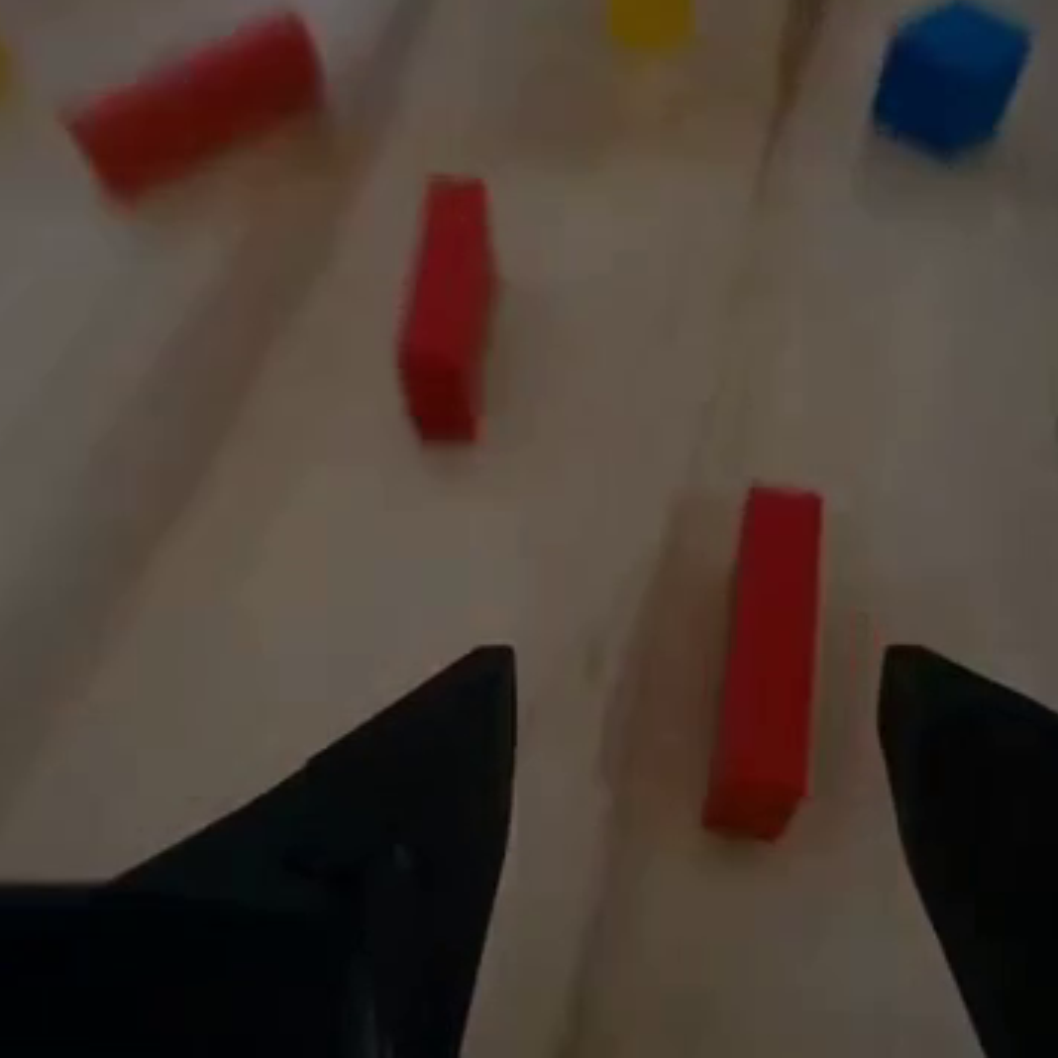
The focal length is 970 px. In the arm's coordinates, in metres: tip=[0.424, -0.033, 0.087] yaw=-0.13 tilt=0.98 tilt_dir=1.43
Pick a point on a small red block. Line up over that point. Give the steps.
Small red block: at (762, 759)
Spot straight below the gripper: (664, 904)
Gap right in the image ≈ 0.016 m
Gap up in the image ≈ 0.016 m
Image right, in the arm's axes = (cos(yaw), sin(yaw)) = (cos(-0.13), sin(-0.13)) = (0.992, -0.130)
Image up, in the arm's axes = (-sin(yaw), cos(yaw)) = (0.130, 0.992)
Move = gap right × image right + gap up × image up = 0.016 × (0.992, -0.130) + 0.016 × (0.130, 0.992) = (0.018, 0.014) m
Target = tip + move = (0.424, -0.033) + (0.018, 0.014) = (0.442, -0.019) m
Distance to move = √(0.018² + 0.014²) = 0.023 m
Lined up to begin with (within 0.02 m)? 0.023 ≥ 0.02, so no
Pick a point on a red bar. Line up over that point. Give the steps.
Red bar: at (153, 132)
Spot straight below the gripper: (664, 904)
Gap right in the image ≈ -0.143 m
Gap up in the image ≈ 0.205 m
Image right, in the arm's axes = (cos(yaw), sin(yaw)) = (cos(-0.13), sin(-0.13)) = (0.992, -0.130)
Image up, in the arm's axes = (-sin(yaw), cos(yaw)) = (0.130, 0.992)
Move = gap right × image right + gap up × image up = -0.143 × (0.992, -0.130) + 0.205 × (0.130, 0.992) = (-0.115, 0.222) m
Target = tip + move = (0.424, -0.033) + (-0.115, 0.222) = (0.309, 0.189) m
Distance to move = √((-0.115)² + 0.222²) = 0.250 m
Lined up to begin with (within 0.02 m)? 0.250 ≥ 0.02, so no
